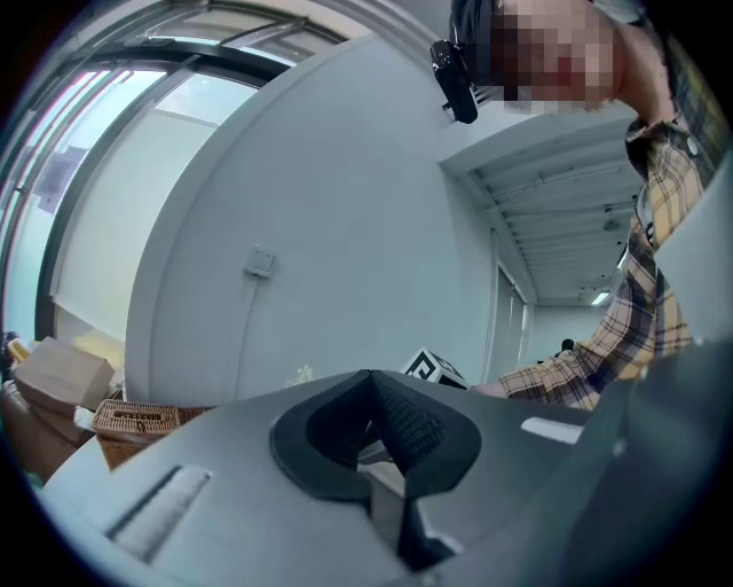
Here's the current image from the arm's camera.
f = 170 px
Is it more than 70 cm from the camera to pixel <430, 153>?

Yep

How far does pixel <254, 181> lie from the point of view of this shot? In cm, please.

47.2 cm

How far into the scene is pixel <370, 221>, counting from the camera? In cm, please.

74.0 cm

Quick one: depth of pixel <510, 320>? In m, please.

2.604 m

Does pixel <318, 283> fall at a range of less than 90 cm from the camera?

Yep

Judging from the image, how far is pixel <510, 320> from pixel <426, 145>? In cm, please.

311.5 cm

